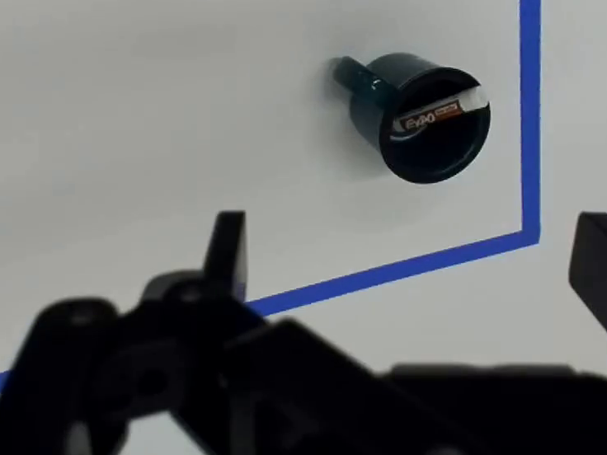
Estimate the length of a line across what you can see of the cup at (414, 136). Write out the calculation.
Physical span ≈ 12.1 cm
Endpoints: (408, 53), (418, 183)
Apparent span = √((418 − 408)² + (183 − 53)²) = 130 px
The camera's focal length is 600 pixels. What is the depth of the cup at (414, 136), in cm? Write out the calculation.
Depth = focal length × physical span ÷ apparent span = 600 × 12.1 ÷ 130 = 55.8 cm
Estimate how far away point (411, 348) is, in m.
0.728
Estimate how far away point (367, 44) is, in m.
0.572
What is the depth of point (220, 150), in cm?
57.6
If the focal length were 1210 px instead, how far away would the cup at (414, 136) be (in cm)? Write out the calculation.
Depth = focal length × physical span ÷ apparent span = 1210 × 12.1 ÷ 130 = 112.6 cm
